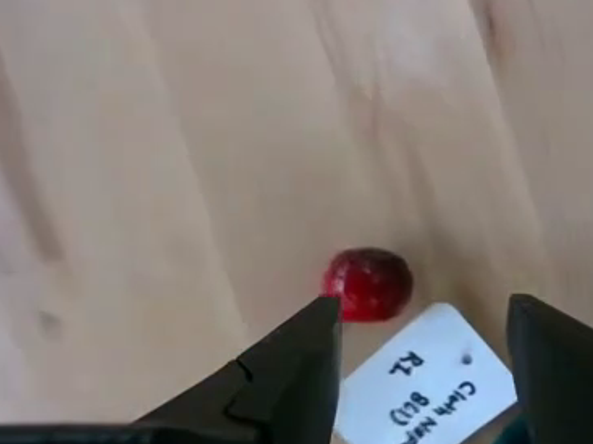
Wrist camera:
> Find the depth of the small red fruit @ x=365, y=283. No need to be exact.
13 cm
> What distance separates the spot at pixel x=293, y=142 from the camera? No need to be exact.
15 cm
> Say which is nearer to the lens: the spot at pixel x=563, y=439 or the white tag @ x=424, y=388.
The spot at pixel x=563, y=439
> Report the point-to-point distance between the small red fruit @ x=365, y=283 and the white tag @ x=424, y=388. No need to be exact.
4 cm
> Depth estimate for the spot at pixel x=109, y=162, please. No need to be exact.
16 cm
